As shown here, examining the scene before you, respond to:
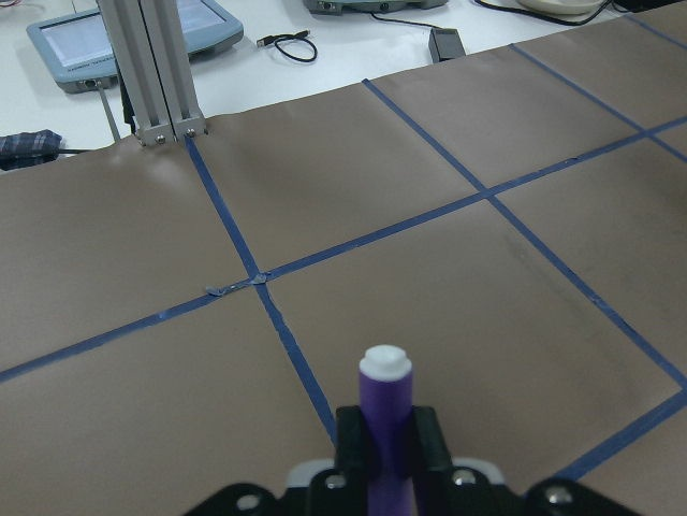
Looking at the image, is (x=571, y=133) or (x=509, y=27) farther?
(x=509, y=27)

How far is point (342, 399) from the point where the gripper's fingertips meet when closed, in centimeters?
19.5

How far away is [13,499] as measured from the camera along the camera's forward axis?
0.302m

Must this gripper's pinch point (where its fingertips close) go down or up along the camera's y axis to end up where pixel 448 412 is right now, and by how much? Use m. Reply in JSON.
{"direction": "down", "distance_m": 0.048}

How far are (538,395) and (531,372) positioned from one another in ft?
0.058

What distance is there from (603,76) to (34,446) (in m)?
0.734

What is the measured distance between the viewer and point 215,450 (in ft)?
1.066

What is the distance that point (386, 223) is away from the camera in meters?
0.466

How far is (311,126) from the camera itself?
1.844 feet

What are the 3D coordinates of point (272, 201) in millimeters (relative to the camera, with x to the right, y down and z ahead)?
(-72, -56, 481)

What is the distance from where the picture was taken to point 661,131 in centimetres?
57.7

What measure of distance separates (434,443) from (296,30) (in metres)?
0.855

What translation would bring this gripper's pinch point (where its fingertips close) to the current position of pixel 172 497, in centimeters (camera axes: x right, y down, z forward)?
(-11.9, 8.8, 14.5)

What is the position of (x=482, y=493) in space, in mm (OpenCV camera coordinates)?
(30, 51, 109)

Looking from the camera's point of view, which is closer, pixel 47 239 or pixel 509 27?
pixel 47 239

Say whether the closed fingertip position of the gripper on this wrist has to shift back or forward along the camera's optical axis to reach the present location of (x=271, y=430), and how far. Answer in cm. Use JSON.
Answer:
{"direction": "forward", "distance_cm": 17.4}

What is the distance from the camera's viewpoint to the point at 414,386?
0.359 m

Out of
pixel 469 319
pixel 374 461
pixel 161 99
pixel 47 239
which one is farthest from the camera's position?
pixel 161 99

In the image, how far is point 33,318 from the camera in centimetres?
38.7

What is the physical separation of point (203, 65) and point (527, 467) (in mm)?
713

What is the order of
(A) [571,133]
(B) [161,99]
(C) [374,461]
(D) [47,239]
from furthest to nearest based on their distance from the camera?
(A) [571,133] → (B) [161,99] → (D) [47,239] → (C) [374,461]

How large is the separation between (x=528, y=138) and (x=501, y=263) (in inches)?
7.88

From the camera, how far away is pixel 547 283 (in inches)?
16.71

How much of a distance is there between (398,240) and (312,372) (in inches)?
5.97

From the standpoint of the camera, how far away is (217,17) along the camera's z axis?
78.6cm

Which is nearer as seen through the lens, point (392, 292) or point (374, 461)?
point (374, 461)

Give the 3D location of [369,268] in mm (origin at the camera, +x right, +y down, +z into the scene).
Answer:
(20, 7, 430)
